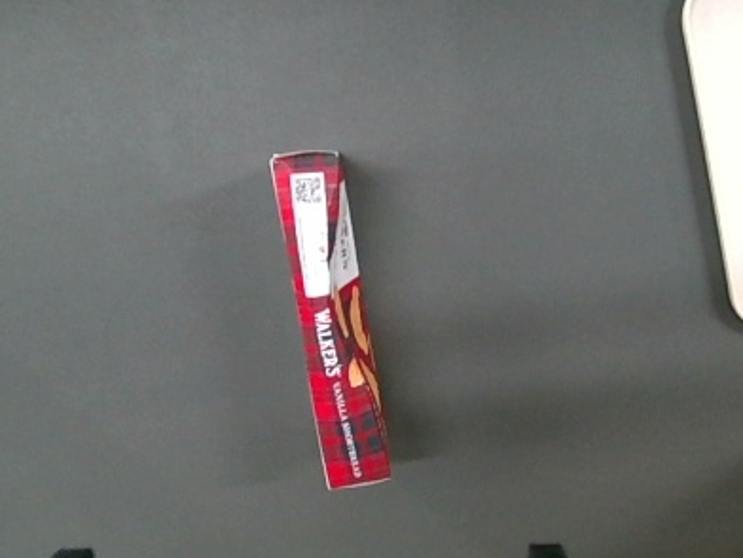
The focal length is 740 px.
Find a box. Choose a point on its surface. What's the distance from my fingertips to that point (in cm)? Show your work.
Where the fingertips would meet: at (307, 551), depth ≈ 16.3 cm
Box: at (330, 317), depth ≈ 43.7 cm
Forward = object depth − fingertip depth = 43.7 − 16.3 = 27.4 cm
Right of the fingertips ≈ -0.6 cm
Down from the fingertips ≈ -5.1 cm
Straight-line distance = √(forward² + right² + down²) = √(27.4² + (-0.6)² + (-5.1)²) = 27.9 cm
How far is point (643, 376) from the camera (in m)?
0.559
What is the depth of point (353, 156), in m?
0.526
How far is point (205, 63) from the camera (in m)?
0.513
